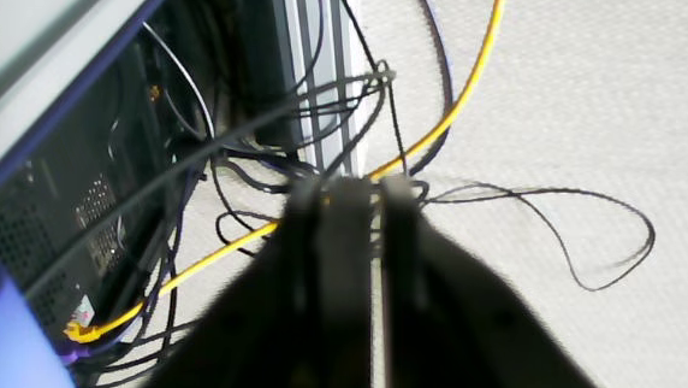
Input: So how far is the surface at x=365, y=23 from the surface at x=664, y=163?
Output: 34.6cm
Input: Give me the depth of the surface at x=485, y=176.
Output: 73.9cm
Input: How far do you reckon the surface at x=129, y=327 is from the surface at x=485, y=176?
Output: 40.8cm
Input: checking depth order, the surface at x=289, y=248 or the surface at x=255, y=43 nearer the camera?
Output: the surface at x=289, y=248
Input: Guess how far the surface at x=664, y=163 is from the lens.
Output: 69.0cm
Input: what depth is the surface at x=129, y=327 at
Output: 63.5cm
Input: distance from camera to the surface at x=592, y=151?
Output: 69.7cm
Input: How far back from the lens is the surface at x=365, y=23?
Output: 65.0cm
